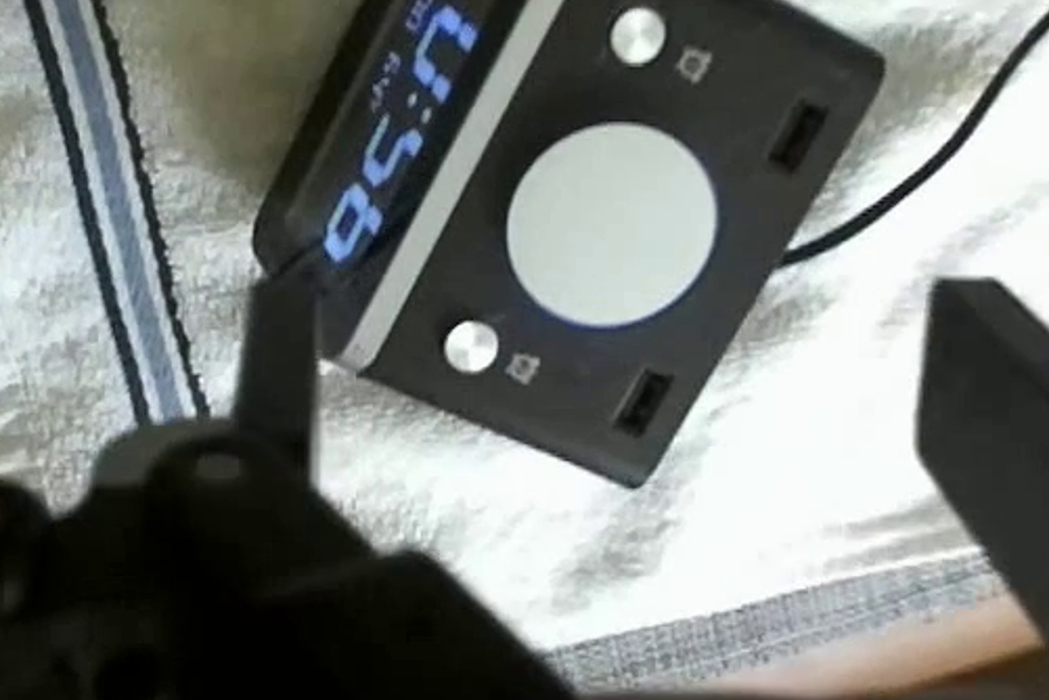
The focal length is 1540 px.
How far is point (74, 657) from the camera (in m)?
0.113
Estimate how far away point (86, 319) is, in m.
0.341
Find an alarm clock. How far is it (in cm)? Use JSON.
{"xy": [612, 227], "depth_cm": 27.8}
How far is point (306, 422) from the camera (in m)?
0.132
